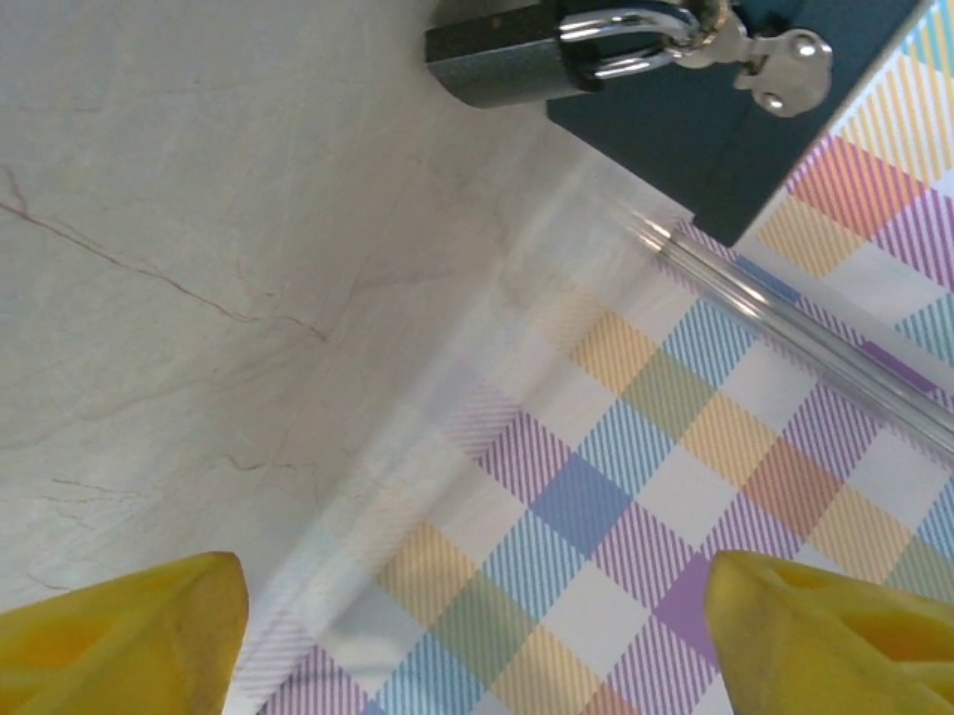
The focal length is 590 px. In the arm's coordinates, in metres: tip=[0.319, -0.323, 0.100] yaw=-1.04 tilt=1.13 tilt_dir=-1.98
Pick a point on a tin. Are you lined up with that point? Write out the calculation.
Tin: at (701, 119)
Where the gripper would land if lowered straight down: (146, 300)
Offset right in the picture: about 0.113 m
Offset up in the picture: about -0.015 m (measured parallel to the ground, though from here the point appears above the landing spot)
Picture right, in the arm's axes = (cos(yaw), sin(yaw)) = (cos(-1.04), sin(-1.04)) = (0.506, -0.862)
Picture up, in the arm's axes = (-sin(yaw), cos(yaw)) = (0.862, 0.506)
Move = offset right * picture right + offset up * picture up = 0.113 * (0.506, -0.862) + (-0.015) * (0.862, 0.506) = (0.044, -0.105) m
Target = tip + move = (0.319, -0.323) + (0.044, -0.105) = (0.363, -0.428) m
Length of the move = sqrt(0.044^2 + (-0.105)^2) = 0.114 m
Lined up (within 0.02 m)? 0.114 >= 0.02, so no
